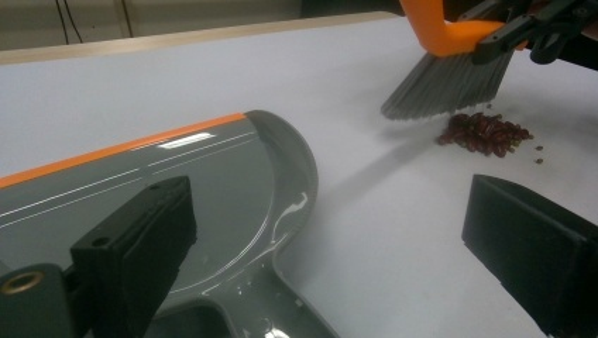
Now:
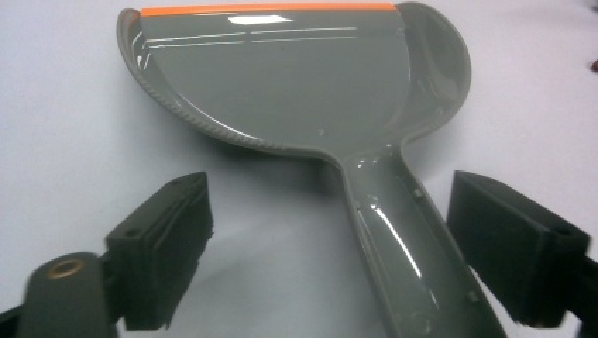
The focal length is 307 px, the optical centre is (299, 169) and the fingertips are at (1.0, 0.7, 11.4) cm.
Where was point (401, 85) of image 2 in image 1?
[267, 189]
